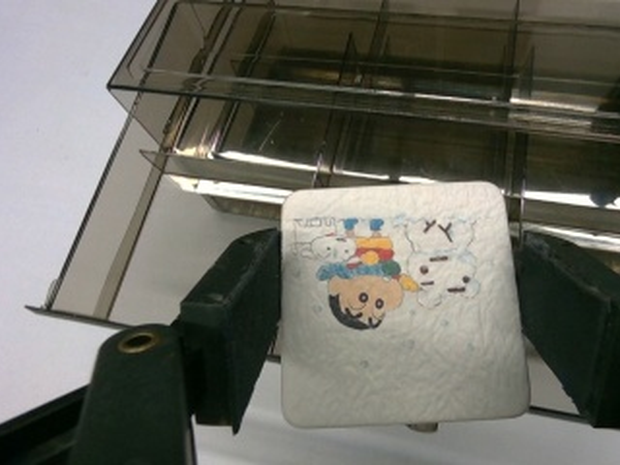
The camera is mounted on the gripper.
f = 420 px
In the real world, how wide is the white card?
Looks like 0.051 m.

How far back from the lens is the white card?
Depth: 0.089 m.

